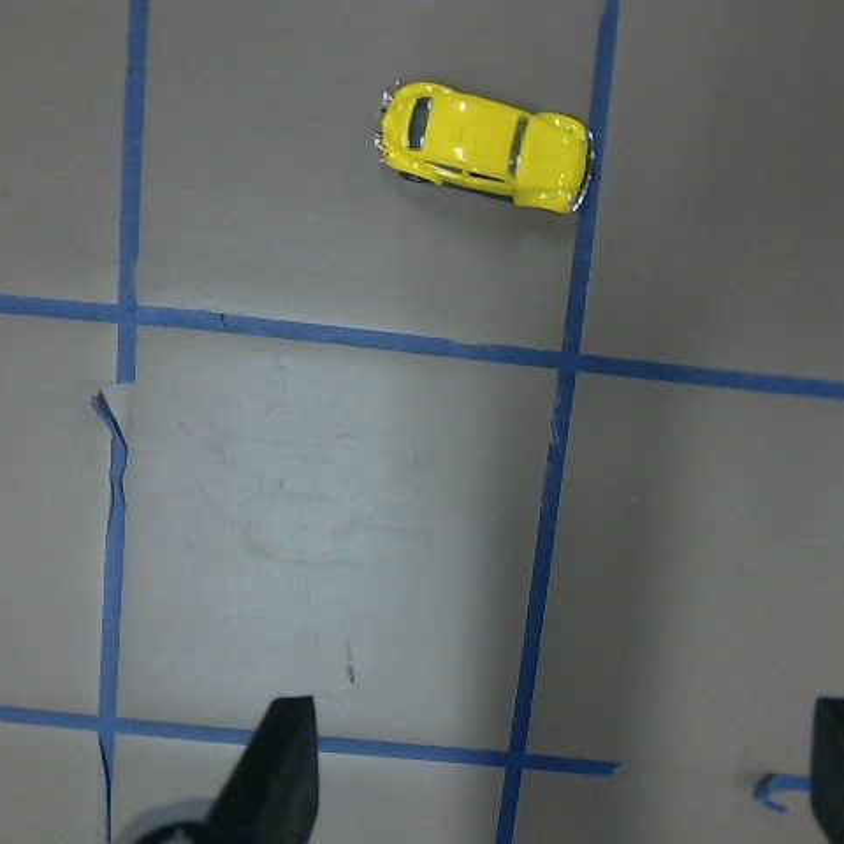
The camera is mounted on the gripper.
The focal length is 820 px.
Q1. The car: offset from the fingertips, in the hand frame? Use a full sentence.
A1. For the tool tip to get to the car, move it 4.1 centimetres to the left, 17.2 centimetres up and 26.4 centimetres forward.

